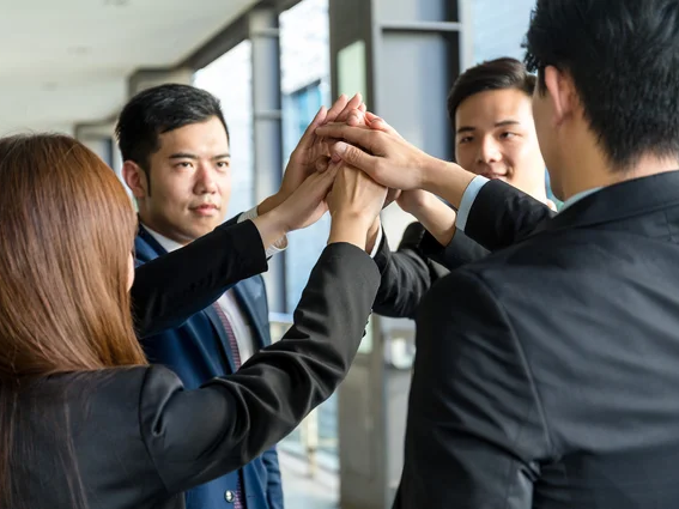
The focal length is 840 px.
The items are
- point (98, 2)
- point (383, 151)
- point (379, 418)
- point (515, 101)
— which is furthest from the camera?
point (98, 2)

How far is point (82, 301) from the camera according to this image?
112 centimetres

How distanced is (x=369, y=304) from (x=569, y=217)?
38 cm

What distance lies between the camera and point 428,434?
0.98 m

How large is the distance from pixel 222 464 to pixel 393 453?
3956mm

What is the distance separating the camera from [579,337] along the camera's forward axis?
96cm

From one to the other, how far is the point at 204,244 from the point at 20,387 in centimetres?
60

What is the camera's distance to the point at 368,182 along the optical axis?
1.55 meters

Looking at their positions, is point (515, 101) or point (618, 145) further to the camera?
point (515, 101)

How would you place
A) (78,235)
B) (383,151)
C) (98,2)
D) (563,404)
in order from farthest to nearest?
1. (98,2)
2. (383,151)
3. (78,235)
4. (563,404)

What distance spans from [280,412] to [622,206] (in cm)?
52

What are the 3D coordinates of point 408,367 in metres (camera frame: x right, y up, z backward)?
(0.41, -0.66, -4.93)

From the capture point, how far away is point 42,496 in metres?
1.03

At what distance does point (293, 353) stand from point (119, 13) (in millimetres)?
8282

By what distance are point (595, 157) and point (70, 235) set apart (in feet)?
2.26

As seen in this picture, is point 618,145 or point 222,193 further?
point 222,193

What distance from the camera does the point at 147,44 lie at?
1021cm

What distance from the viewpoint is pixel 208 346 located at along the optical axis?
186 cm

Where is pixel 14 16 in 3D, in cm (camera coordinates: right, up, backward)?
(-332, 244, -858)

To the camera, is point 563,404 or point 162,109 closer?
point 563,404

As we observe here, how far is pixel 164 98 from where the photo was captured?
2139mm

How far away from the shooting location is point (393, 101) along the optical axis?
187 inches

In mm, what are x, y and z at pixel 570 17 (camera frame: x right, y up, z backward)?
(288, 295, -1050)
